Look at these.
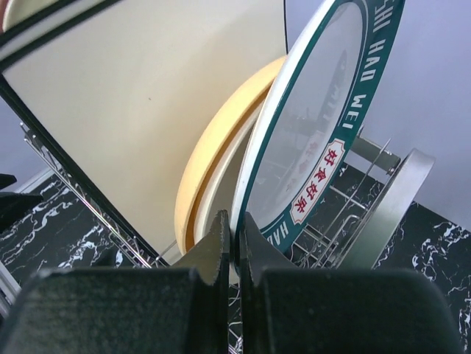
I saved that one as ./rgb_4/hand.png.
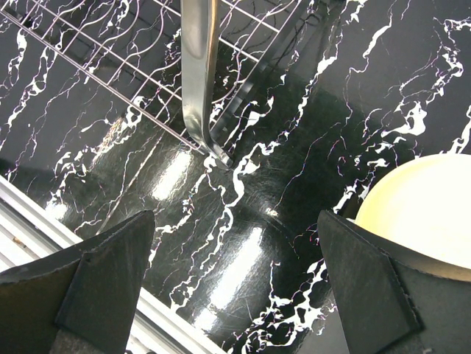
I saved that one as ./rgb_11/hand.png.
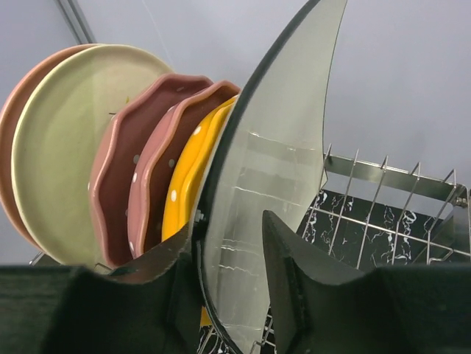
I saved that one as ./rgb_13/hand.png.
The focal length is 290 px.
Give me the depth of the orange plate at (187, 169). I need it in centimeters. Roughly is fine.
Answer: 17 cm
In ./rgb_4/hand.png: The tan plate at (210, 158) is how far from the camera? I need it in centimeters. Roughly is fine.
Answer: 15 cm
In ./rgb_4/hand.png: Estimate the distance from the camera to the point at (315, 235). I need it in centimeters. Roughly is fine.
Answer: 64 cm
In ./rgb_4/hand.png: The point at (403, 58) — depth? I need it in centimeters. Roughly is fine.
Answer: 47 cm
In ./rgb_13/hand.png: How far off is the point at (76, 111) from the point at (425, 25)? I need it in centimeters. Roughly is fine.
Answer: 46 cm
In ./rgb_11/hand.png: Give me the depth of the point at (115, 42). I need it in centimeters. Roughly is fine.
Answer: 40 cm
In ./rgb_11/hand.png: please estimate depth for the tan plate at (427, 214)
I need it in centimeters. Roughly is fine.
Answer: 31 cm
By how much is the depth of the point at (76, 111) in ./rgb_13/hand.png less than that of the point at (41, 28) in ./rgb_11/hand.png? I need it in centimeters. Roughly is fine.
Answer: 20 cm
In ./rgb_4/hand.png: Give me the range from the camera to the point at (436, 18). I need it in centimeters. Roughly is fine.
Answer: 40 cm
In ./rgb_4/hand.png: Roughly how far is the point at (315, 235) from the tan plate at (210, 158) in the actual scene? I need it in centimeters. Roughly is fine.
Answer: 53 cm
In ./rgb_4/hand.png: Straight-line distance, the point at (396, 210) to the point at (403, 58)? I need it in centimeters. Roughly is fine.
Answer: 37 cm
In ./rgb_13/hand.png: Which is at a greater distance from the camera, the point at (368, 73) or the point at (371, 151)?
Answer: the point at (371, 151)
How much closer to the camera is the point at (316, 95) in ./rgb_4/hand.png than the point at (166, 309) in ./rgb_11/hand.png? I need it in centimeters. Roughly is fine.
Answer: 18 cm
